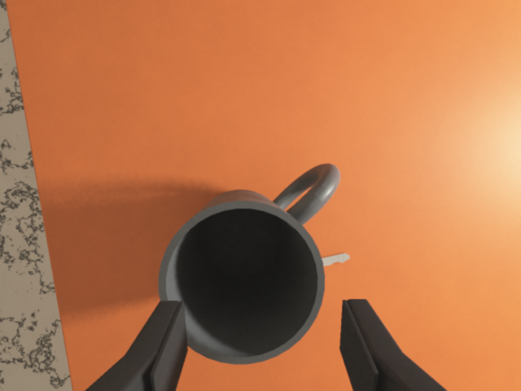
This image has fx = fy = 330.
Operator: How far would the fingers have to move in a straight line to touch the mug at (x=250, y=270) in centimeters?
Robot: 12.2 cm
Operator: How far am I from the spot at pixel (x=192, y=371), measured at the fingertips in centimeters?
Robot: 16.1 cm
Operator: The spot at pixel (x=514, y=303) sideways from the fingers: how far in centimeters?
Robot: 20.0 cm right
